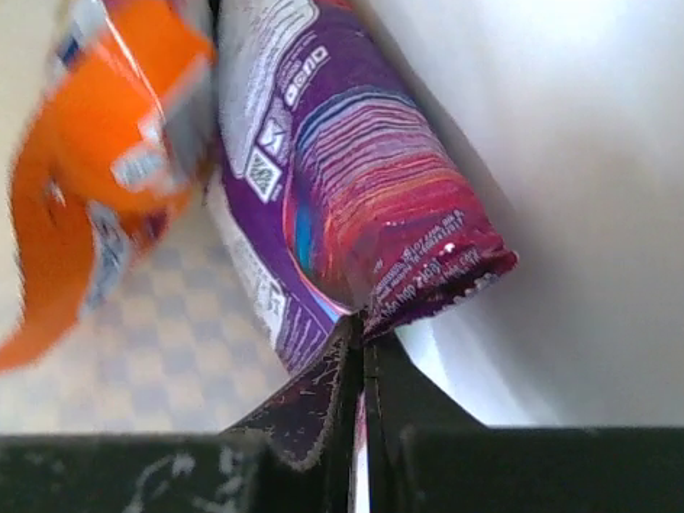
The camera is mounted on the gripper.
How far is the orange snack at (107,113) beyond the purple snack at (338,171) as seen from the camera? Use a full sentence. Seen from the camera, the orange snack at (107,113) lies further off than the purple snack at (338,171) by about 3.8cm.
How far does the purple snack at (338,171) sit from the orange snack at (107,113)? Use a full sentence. The purple snack at (338,171) lies at a distance from the orange snack at (107,113) of about 8.0cm.
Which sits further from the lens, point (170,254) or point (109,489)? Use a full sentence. Of point (109,489) and point (170,254), the more remote from the camera is point (170,254).
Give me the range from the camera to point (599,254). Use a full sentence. Seen from the camera, point (599,254) lies at a depth of 8.9cm.
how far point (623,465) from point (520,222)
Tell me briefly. As the crow flies, point (623,465) to point (520,222) is 7.8cm.
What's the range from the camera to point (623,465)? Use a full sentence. Seen from the camera, point (623,465) lies at a depth of 3.2cm.
